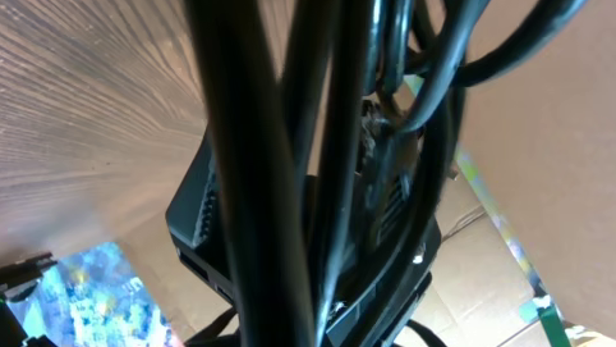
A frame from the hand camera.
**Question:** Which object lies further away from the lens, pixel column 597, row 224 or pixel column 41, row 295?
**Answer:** Pixel column 41, row 295

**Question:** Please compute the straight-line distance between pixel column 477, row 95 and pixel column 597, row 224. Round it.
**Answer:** 31 centimetres

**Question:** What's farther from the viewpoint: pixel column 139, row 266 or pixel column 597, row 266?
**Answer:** Pixel column 139, row 266

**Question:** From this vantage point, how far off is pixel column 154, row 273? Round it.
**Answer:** 101 centimetres

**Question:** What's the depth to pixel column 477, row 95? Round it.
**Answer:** 83 centimetres

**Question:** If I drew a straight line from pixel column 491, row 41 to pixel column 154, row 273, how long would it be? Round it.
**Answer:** 88 centimetres

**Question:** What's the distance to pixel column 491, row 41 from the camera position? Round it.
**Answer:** 67 centimetres

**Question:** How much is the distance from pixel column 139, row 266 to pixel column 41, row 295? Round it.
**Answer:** 26 centimetres

